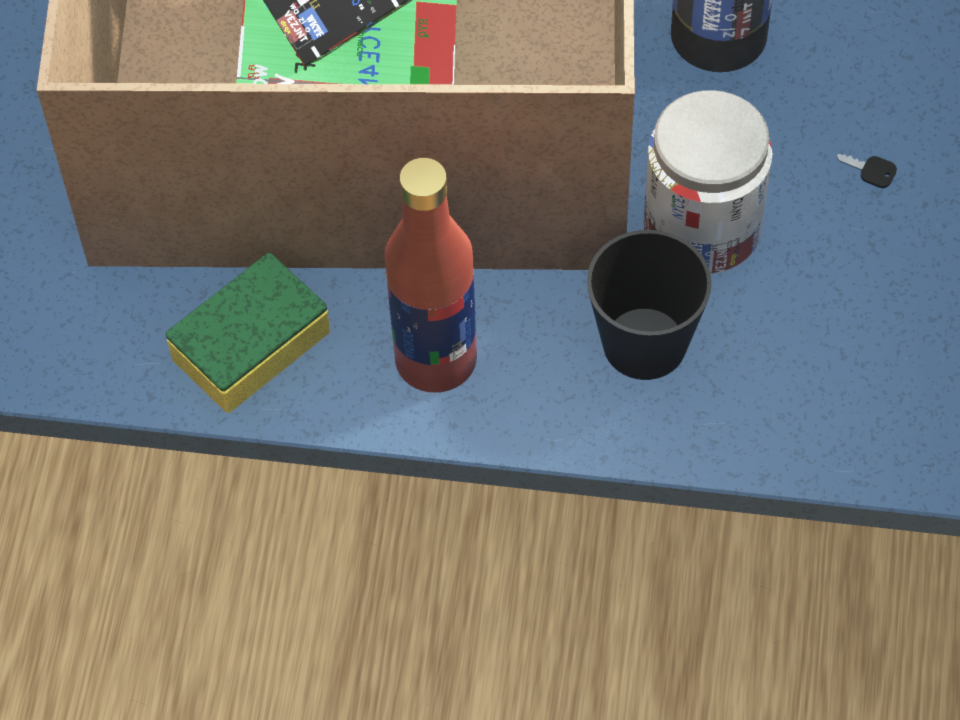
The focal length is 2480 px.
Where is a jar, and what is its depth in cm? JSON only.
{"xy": [709, 176], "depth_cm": 173.8}
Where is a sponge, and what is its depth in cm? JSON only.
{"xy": [248, 332], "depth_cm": 177.8}
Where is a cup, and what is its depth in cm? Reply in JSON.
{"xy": [647, 299], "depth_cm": 181.3}
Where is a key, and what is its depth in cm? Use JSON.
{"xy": [872, 169], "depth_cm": 188.1}
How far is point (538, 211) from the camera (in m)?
1.778
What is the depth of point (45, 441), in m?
2.632
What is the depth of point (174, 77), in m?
1.938
